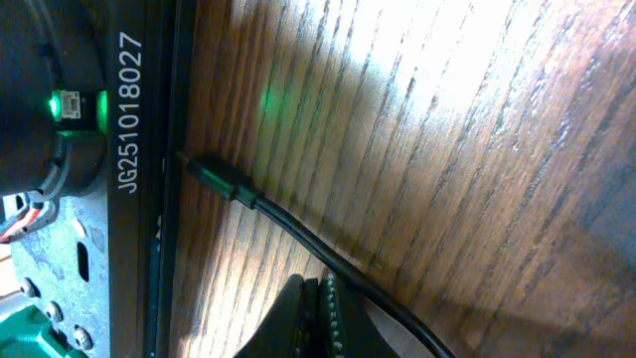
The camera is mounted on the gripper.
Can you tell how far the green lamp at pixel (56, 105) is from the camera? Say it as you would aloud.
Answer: Eight centimetres
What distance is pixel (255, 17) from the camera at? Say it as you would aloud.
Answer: Nine centimetres
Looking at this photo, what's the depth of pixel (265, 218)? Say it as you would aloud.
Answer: Ten centimetres
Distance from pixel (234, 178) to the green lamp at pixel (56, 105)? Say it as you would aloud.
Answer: Five centimetres
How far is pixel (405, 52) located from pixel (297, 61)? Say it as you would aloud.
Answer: Three centimetres
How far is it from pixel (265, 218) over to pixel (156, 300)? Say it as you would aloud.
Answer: Seven centimetres
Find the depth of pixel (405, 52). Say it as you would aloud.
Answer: Seven centimetres
